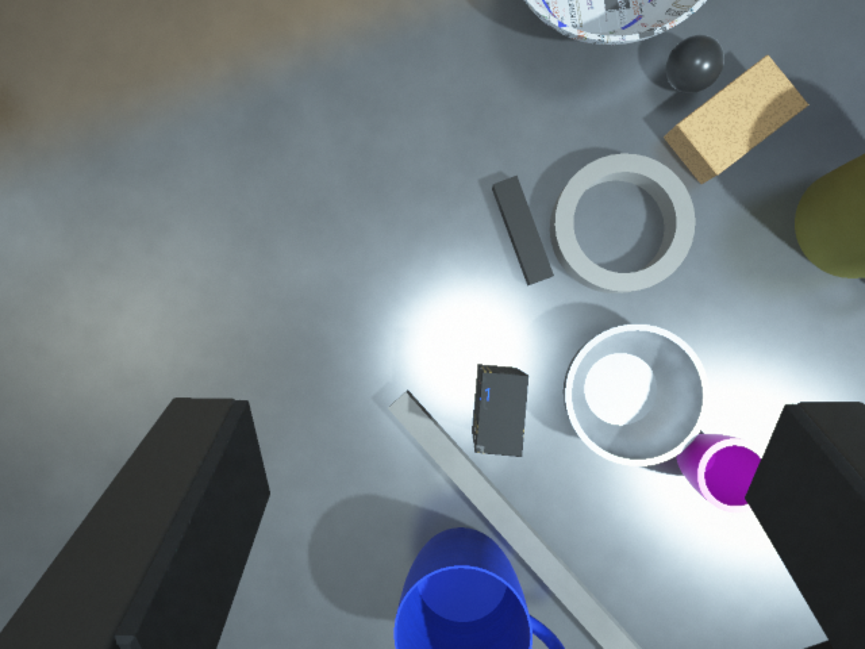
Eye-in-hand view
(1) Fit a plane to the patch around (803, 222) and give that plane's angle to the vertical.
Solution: Around 5 deg
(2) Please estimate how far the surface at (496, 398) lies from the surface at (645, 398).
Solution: Around 5.5 inches
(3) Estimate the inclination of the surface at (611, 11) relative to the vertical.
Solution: Around 90 deg
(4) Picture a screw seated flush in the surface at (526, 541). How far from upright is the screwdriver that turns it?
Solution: Around 1 deg
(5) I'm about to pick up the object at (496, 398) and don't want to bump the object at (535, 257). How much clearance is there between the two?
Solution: Around 2.6 inches
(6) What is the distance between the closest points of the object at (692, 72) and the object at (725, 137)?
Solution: Around 0.3 inches
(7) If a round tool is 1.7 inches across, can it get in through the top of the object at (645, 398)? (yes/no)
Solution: Yes
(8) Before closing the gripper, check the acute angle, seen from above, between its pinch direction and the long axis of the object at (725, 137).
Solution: Around 38 deg
